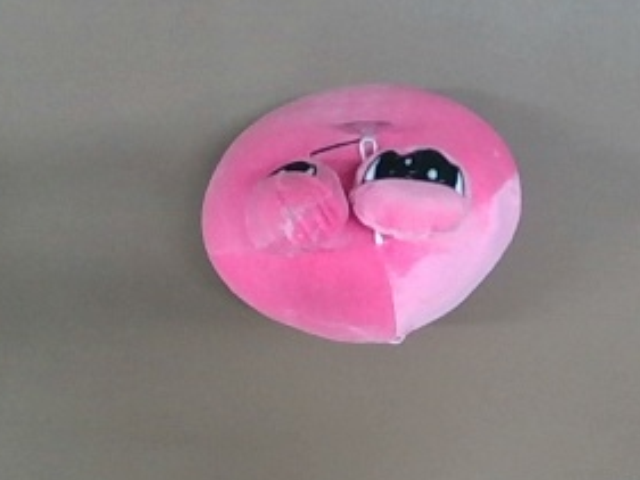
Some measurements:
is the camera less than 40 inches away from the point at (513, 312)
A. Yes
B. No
A.
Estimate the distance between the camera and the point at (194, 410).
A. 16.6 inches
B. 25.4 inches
B.
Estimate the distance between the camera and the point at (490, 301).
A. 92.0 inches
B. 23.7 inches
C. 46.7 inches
B.
